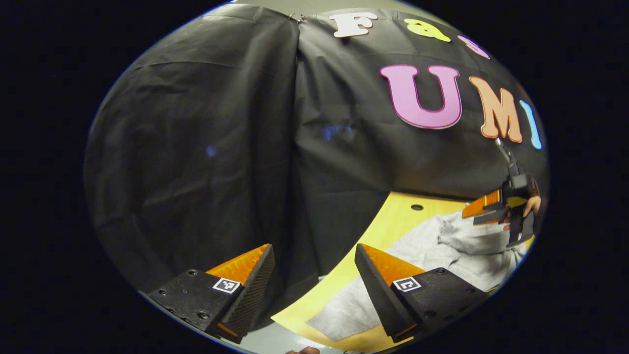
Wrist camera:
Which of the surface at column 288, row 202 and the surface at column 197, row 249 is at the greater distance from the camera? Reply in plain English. That's the surface at column 288, row 202.
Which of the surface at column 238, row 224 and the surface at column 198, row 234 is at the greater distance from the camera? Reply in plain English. That's the surface at column 238, row 224.
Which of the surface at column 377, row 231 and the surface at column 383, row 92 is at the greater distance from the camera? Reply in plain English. That's the surface at column 383, row 92.
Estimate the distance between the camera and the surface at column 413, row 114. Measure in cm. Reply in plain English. Somewhere near 46.4 centimeters.
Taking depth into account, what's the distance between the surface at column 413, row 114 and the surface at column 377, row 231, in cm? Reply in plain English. Just about 49.3 centimeters.
